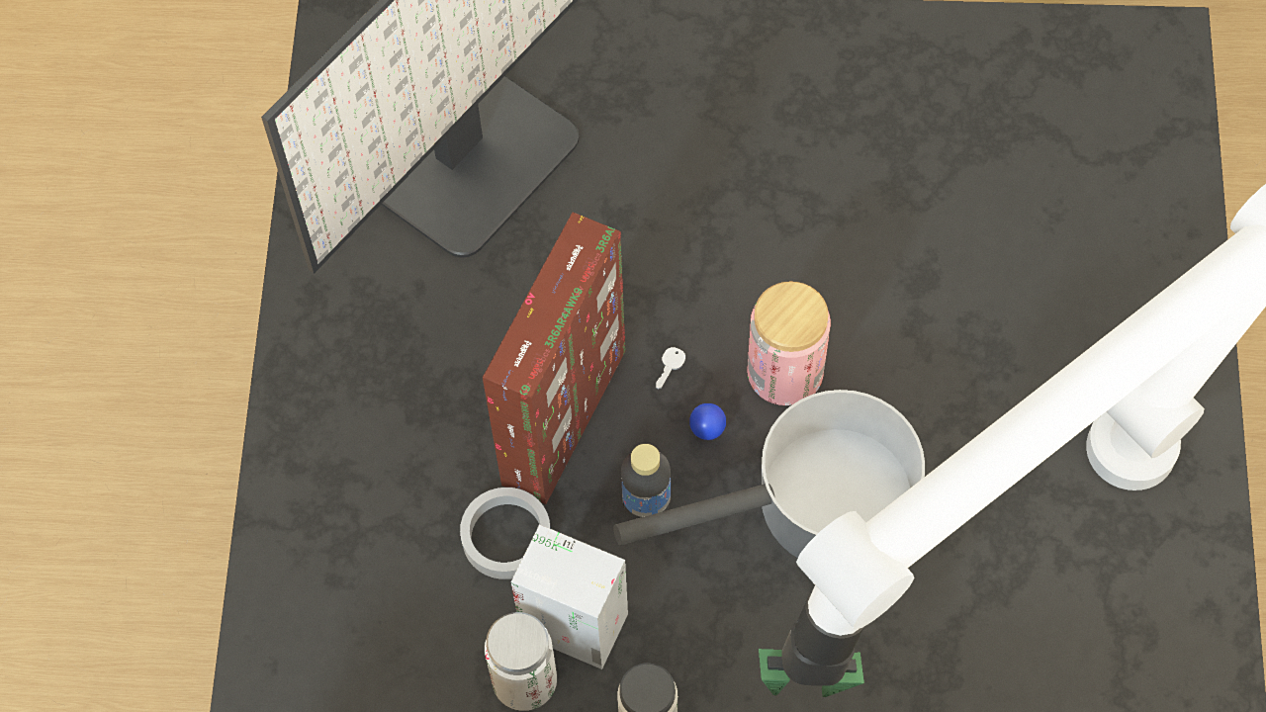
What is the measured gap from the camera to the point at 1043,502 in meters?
2.44

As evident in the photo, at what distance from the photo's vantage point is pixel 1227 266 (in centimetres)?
212.6

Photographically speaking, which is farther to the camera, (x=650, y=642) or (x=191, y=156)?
(x=191, y=156)

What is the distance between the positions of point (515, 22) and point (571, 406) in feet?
1.46

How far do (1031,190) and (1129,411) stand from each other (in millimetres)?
372

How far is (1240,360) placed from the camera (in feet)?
10.78

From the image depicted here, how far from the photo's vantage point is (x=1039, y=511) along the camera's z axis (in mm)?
2434

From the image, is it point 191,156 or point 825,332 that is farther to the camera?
point 191,156

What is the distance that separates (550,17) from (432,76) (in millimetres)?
217

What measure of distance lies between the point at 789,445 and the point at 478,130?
0.52 m

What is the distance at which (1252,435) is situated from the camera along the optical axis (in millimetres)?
3234

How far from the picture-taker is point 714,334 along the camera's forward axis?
2532mm

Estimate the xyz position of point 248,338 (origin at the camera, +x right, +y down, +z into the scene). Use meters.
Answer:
(-0.565, -0.025, 3.326)

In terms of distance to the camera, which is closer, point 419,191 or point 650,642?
point 650,642

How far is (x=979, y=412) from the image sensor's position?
8.155 feet

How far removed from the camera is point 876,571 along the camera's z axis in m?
2.04

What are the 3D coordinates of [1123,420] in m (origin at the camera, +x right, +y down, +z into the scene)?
(0.508, 0.067, 2.346)
